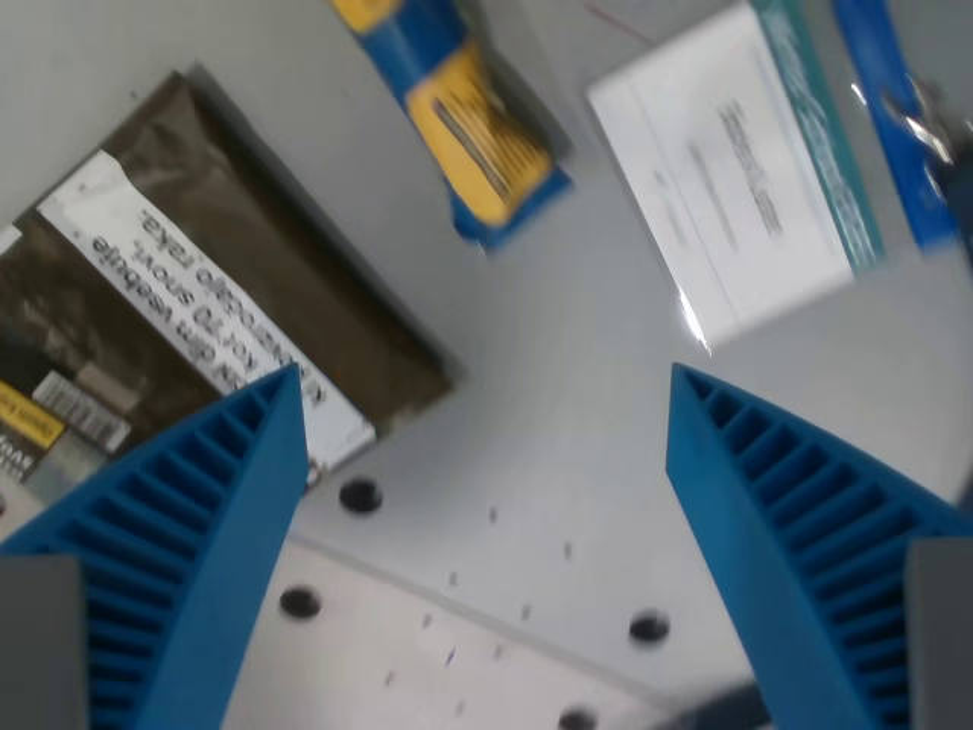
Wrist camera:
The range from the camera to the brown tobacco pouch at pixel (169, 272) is 33.6 cm.
